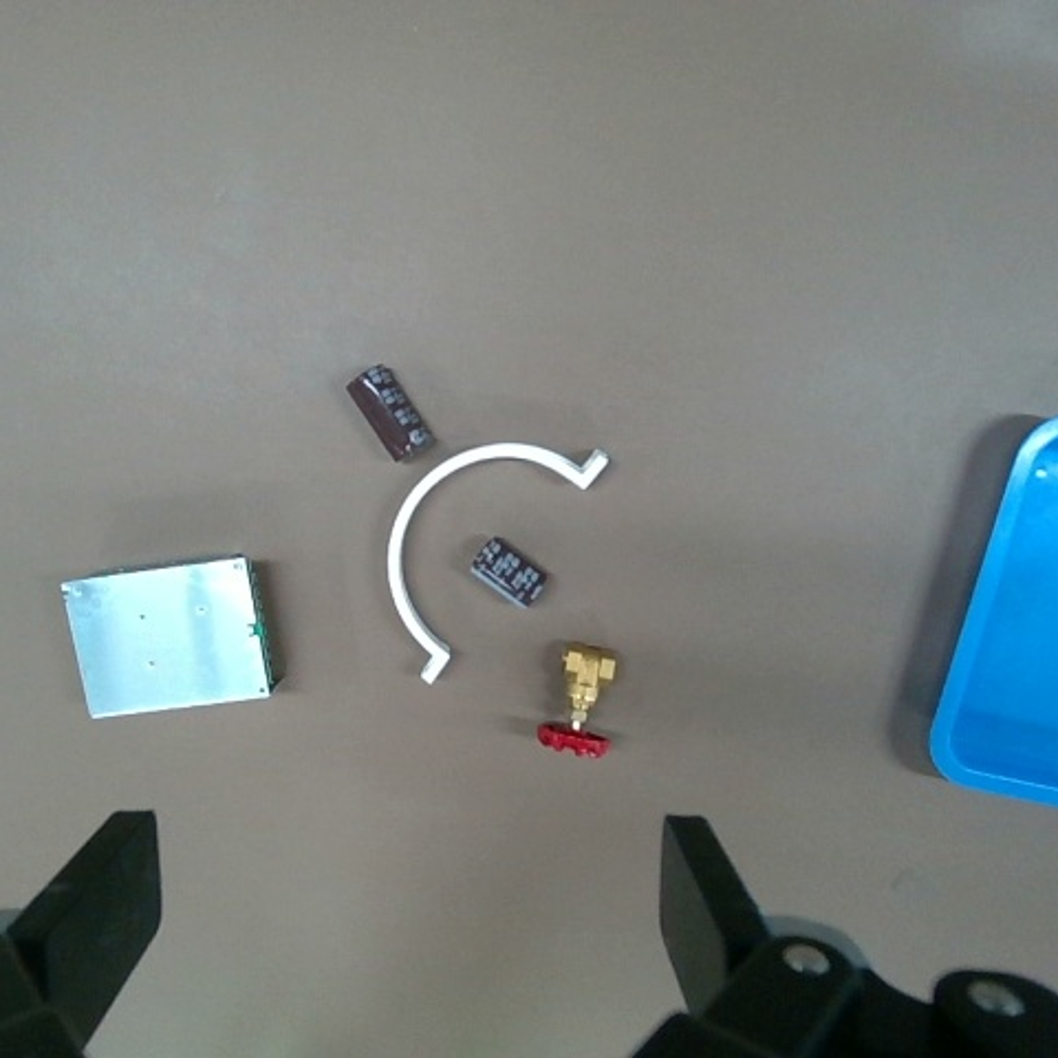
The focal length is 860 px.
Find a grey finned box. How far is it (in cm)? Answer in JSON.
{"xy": [170, 638], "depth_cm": 58.2}
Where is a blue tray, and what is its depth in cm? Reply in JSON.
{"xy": [1052, 695], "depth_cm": 60.9}
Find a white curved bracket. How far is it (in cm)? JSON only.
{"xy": [580, 474], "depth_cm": 57.3}
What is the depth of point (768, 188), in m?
0.563
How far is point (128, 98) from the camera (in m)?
0.563
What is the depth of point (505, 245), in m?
0.572
